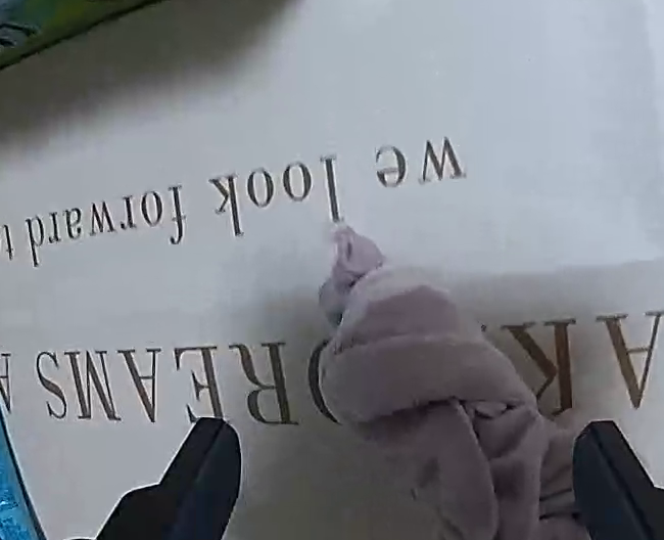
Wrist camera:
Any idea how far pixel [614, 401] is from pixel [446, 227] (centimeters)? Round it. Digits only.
7

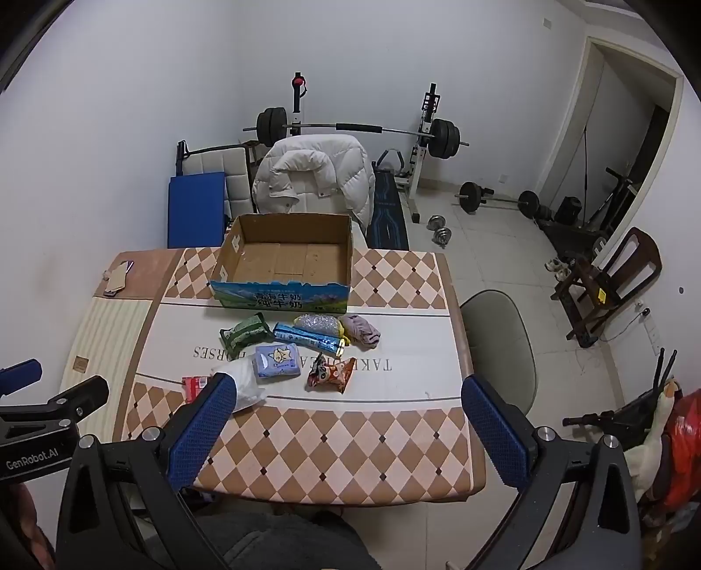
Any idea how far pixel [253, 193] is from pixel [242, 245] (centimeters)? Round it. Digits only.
61

